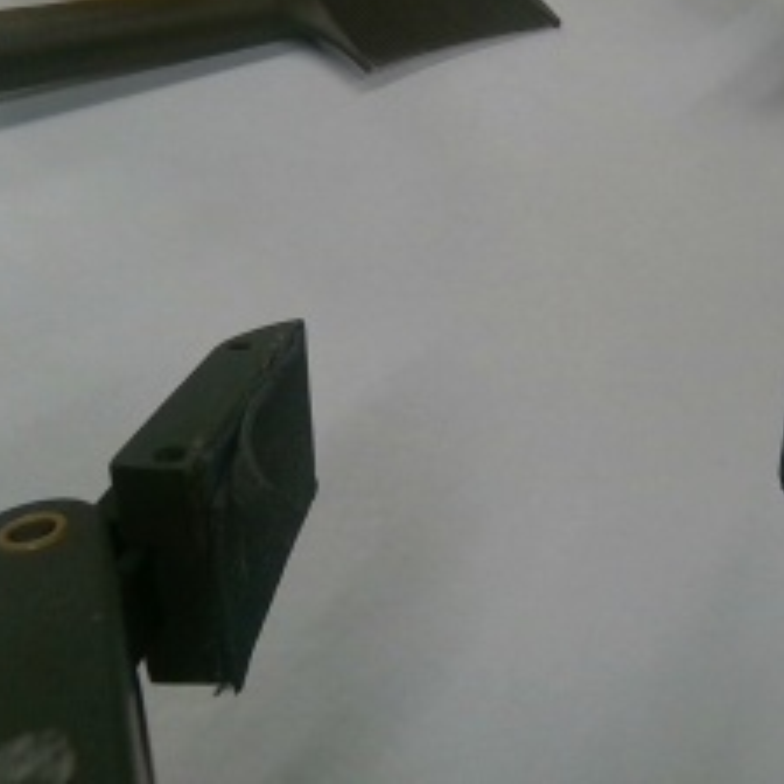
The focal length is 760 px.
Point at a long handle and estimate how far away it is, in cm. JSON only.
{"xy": [12, 50], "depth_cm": 18.9}
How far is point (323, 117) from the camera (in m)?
0.23
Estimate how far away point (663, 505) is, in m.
0.19
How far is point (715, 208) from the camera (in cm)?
27.0
